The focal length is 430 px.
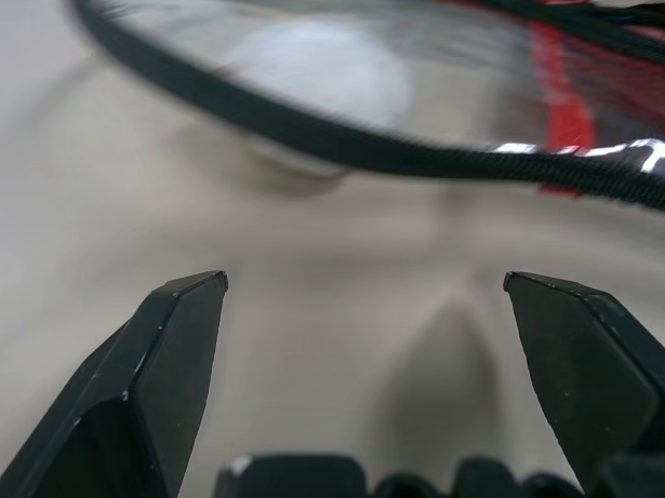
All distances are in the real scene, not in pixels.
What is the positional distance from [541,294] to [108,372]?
81 millimetres

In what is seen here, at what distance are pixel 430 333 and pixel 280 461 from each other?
7.0 centimetres

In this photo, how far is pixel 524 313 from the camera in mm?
96

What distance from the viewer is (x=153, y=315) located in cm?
7.0

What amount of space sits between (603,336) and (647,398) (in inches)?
0.42

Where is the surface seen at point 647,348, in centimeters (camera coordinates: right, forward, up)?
(4.7, 6.3, -1.5)

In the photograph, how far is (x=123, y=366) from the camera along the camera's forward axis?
6.1 centimetres

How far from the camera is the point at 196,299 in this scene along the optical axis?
0.268 feet

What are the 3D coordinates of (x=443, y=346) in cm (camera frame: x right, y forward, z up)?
(3.0, 11.3, -2.6)

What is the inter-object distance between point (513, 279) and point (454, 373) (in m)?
0.03

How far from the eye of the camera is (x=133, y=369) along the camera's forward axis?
6.1 cm

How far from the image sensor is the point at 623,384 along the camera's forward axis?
62 millimetres

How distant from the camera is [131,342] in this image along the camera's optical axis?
65 millimetres

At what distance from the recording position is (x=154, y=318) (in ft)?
0.23

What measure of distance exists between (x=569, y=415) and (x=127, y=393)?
73mm

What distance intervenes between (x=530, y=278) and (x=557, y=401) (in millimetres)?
28

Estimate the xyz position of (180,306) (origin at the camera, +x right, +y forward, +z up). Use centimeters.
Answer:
(-2.6, 7.4, -1.0)

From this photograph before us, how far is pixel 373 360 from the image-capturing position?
0.368 ft
